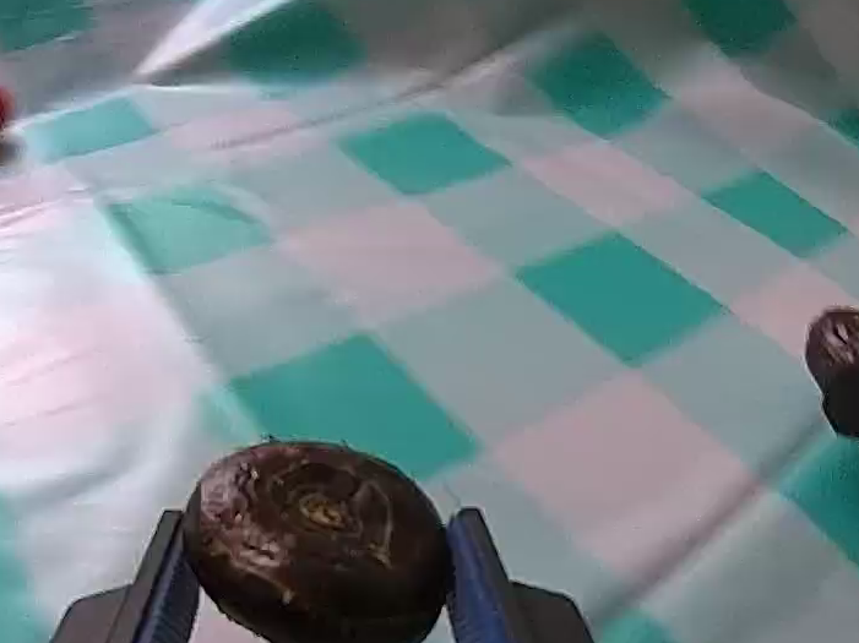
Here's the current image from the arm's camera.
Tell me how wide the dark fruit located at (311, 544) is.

About 40 mm across.

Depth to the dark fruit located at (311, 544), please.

Maybe 102 mm.

